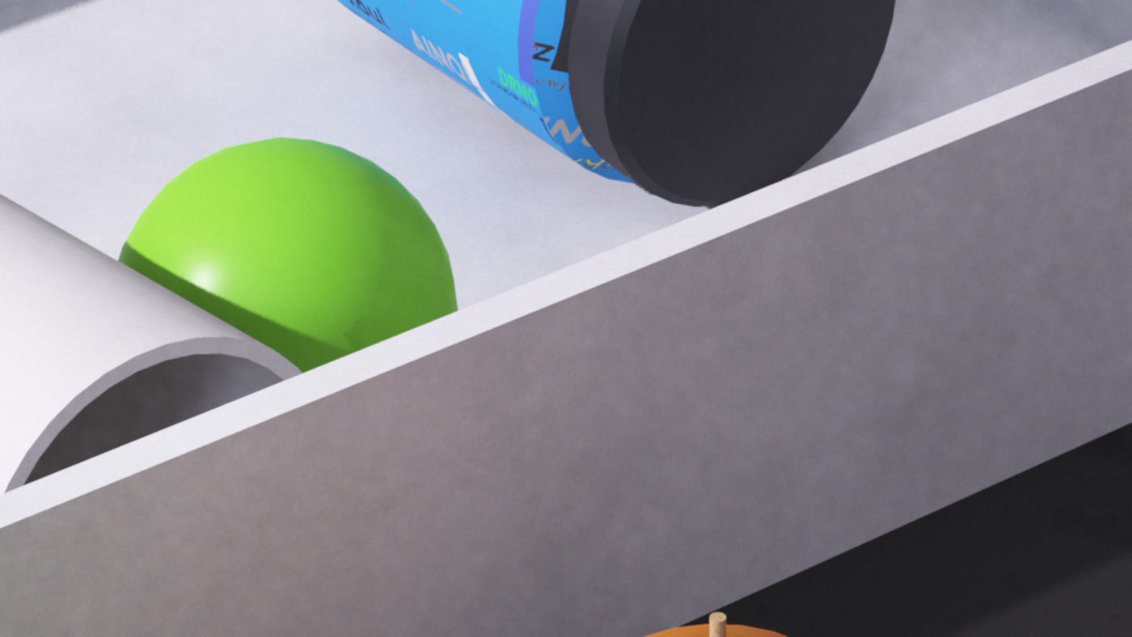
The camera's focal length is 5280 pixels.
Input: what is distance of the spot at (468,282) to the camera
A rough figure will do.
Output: 99 cm
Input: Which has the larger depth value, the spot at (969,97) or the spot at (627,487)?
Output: The spot at (969,97)
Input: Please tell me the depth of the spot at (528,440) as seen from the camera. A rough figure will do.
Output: 86 cm
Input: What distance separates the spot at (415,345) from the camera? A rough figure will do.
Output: 84 cm
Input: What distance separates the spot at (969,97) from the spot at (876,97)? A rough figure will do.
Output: 2 cm
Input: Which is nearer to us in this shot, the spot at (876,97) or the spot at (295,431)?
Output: The spot at (295,431)
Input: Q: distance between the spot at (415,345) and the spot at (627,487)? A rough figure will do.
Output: 6 cm
